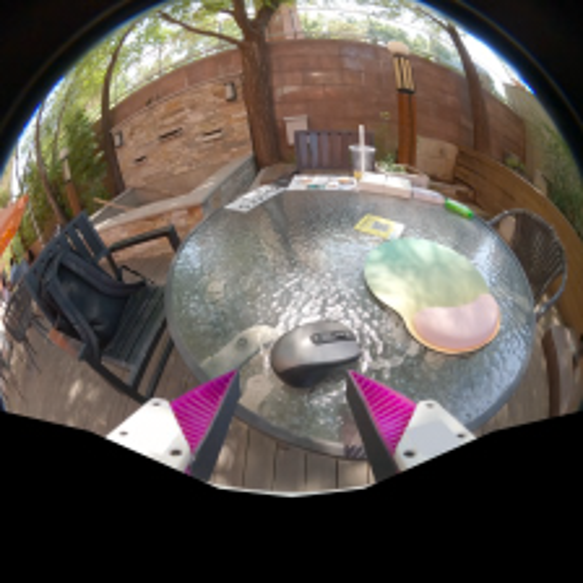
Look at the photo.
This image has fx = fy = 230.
**Question:** The dark grey computer mouse at (x=305, y=355) less wide than 3 cm? (yes/no)
**Answer:** no

**Question:** what is distance of the dark grey computer mouse at (x=305, y=355) to the camera
**Answer:** 20.7 cm

